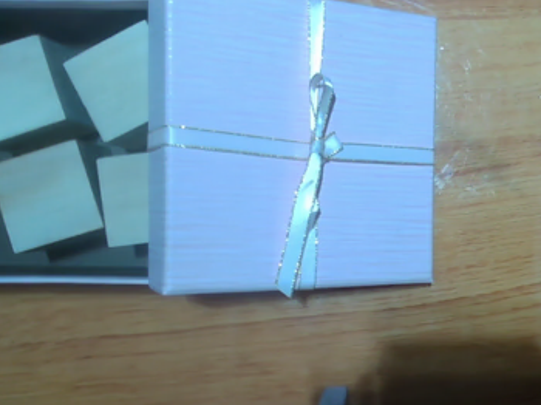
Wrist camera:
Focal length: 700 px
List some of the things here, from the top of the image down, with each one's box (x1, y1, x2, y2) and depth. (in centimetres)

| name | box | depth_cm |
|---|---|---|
| wooden cube | [65, 22, 148, 142] | 37.4 |
| wooden cube | [97, 153, 148, 247] | 37.3 |

